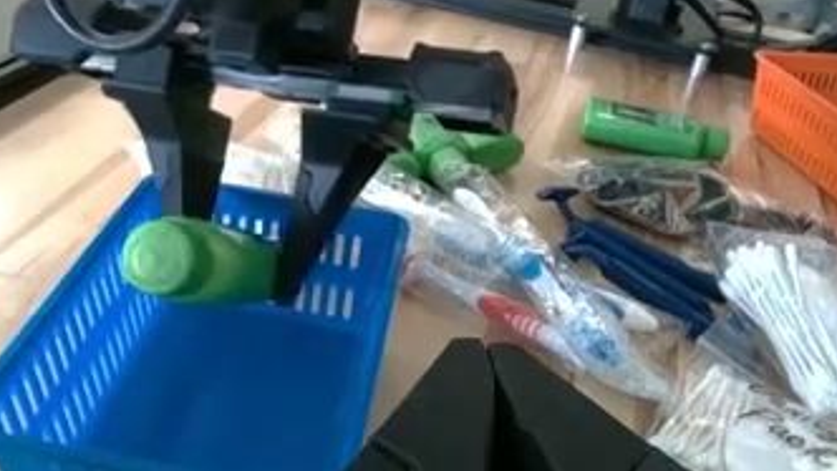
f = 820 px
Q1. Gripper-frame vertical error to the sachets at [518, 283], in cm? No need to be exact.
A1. It's 9 centimeters down.

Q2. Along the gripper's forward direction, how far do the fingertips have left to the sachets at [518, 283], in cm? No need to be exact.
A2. The sachets at [518, 283] is 26 centimeters ahead.

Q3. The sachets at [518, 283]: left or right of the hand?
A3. I'd say right.

